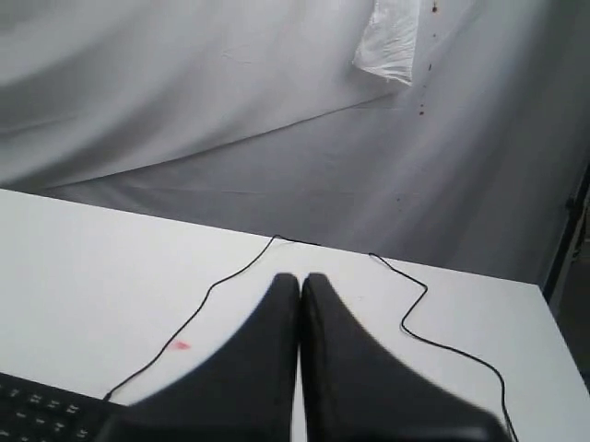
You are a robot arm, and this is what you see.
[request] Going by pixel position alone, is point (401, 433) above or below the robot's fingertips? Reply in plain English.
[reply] In the frame, point (401, 433) is below the robot's fingertips.
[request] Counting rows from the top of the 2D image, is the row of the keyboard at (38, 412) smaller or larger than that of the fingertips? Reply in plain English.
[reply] The row number is larger for the keyboard at (38, 412).
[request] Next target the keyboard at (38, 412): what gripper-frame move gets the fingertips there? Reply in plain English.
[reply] For the jaws to reach the keyboard, they need to travel 231 millimeters left, 249 millimeters down and 224 millimeters forward.
